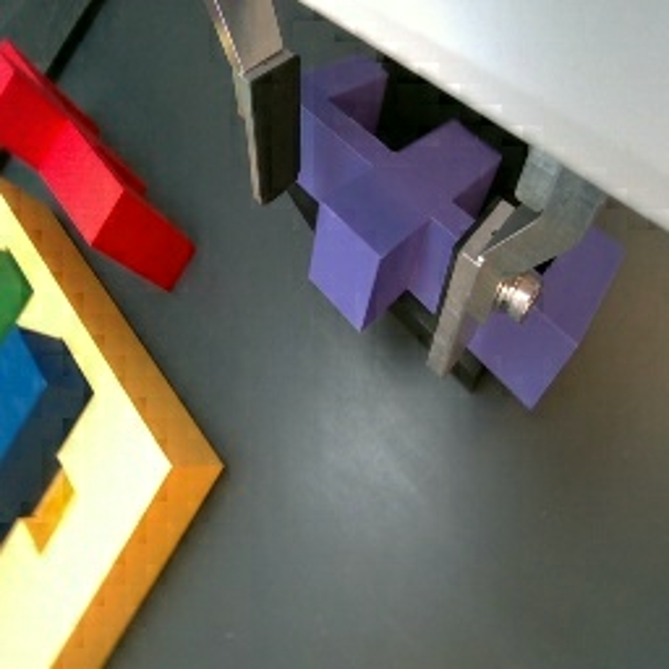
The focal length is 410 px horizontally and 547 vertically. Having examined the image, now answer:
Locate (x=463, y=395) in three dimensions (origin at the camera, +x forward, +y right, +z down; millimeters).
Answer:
(217, 73, 23)

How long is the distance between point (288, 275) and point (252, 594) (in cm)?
14.4

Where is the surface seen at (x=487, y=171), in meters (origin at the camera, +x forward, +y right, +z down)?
(0.192, 0.076, -0.059)

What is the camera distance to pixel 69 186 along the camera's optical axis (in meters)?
0.24

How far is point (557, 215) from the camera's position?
9.0cm

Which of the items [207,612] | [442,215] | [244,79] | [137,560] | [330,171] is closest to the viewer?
[244,79]

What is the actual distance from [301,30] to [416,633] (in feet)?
0.97

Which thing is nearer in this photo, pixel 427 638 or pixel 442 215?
pixel 442 215

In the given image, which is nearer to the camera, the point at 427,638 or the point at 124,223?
the point at 427,638

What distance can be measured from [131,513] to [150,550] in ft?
0.10

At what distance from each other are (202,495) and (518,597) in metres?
0.17

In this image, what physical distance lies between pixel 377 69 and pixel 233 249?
0.405 ft

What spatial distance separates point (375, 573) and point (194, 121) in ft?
0.86

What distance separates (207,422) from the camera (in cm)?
26.0

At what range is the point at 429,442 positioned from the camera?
0.22 m

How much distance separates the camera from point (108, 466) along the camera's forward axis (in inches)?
8.37

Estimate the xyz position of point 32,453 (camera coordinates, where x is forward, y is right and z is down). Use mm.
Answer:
(212, -154, 46)

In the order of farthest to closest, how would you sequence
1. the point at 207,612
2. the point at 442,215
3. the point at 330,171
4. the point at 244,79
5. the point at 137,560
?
the point at 207,612, the point at 137,560, the point at 330,171, the point at 442,215, the point at 244,79

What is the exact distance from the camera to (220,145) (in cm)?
29.3

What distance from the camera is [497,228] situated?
10.7cm

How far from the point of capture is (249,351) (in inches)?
10.22

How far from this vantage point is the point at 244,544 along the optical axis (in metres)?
0.24
